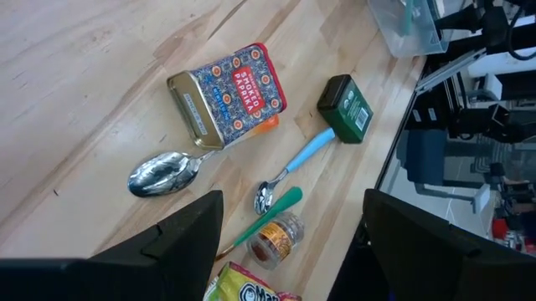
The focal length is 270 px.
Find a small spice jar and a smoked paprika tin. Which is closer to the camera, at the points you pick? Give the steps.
Small spice jar: at (272, 243), depth ≈ 26.6 cm
Smoked paprika tin: at (228, 94), depth ≈ 21.4 cm
Depths: 21.4 < 26.6
Closer to the camera: smoked paprika tin
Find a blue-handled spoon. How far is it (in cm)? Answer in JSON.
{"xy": [265, 191], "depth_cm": 29.3}
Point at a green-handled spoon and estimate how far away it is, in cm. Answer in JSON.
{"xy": [291, 197], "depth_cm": 32.9}
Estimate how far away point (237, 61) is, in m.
0.219
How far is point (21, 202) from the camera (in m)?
0.168
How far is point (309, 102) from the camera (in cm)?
34.8
